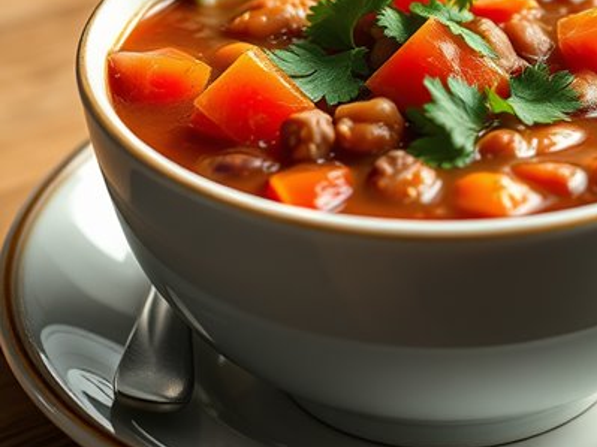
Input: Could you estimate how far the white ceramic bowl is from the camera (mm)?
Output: The estimated depth of the white ceramic bowl from the camera is 459mm.
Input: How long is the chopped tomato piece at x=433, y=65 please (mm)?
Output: Measured along its longest side, the chopped tomato piece at x=433, y=65 is about 25mm.
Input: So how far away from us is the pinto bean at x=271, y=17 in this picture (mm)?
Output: The picture puts the pinto bean at x=271, y=17 at a depth of 549mm.
